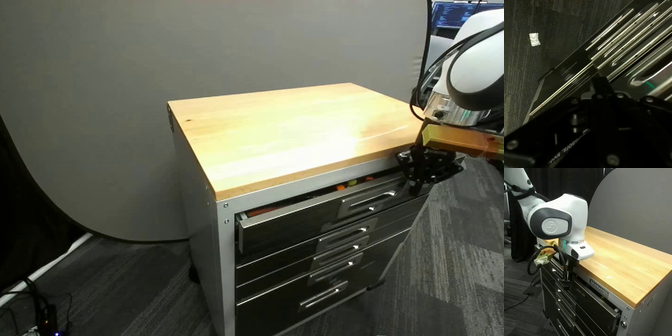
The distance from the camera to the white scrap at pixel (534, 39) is 100.0 cm.
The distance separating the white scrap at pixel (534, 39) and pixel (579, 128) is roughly 97.5 cm.
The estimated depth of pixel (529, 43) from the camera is 100.4 cm.
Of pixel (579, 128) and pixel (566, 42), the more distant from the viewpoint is pixel (566, 42).
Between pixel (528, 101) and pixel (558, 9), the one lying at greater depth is pixel (528, 101).
